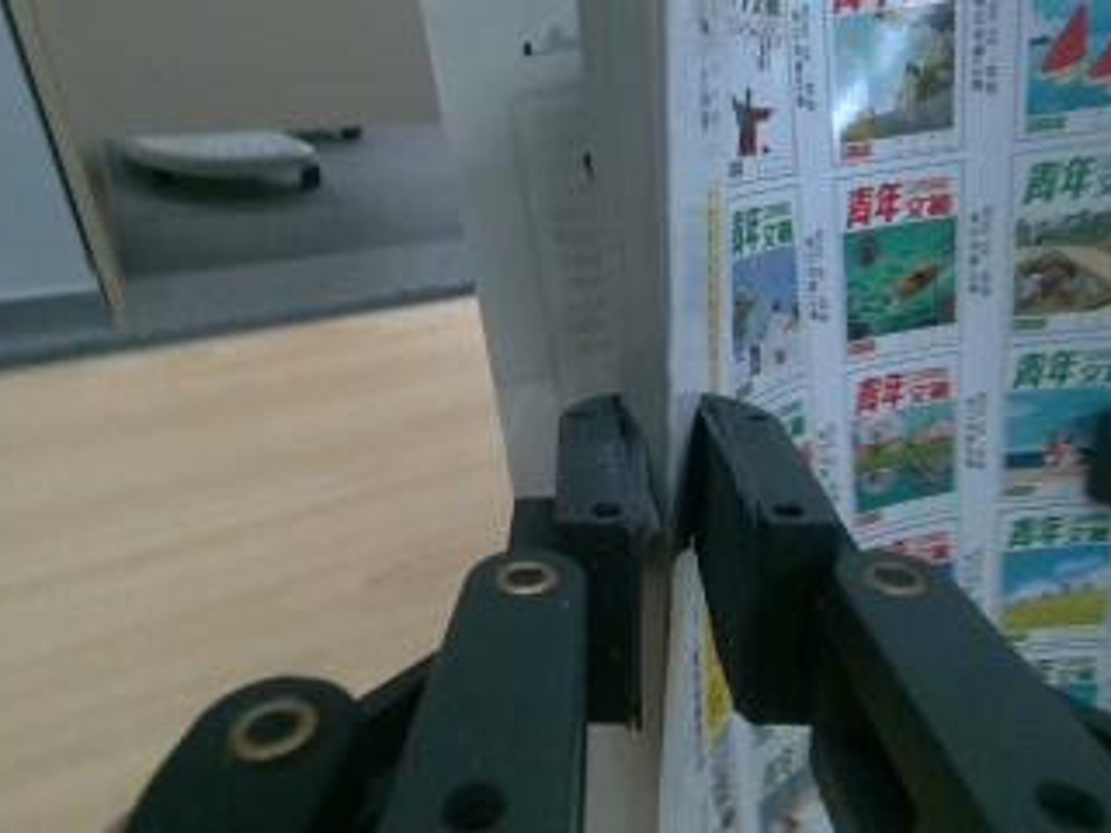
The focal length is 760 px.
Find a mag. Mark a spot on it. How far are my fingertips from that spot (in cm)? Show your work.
Where the fingertips would meet: at (648, 466), depth ≈ 11.4 cm
Mag: at (1088, 189), depth ≈ 12.9 cm
Ahead = object depth - fingertip depth = 12.9 - 11.4 = 1.5 cm
Right of the fingertips ≈ 7.7 cm
Down from the fingertips ≈ -4.7 cm
Straight-line distance = √(ahead² + right² + down²) = √(1.5² + 7.7² + (-4.7)²) = 9.1 cm
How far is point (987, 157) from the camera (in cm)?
12.8
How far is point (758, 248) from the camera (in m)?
0.112
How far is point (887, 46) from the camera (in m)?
0.118
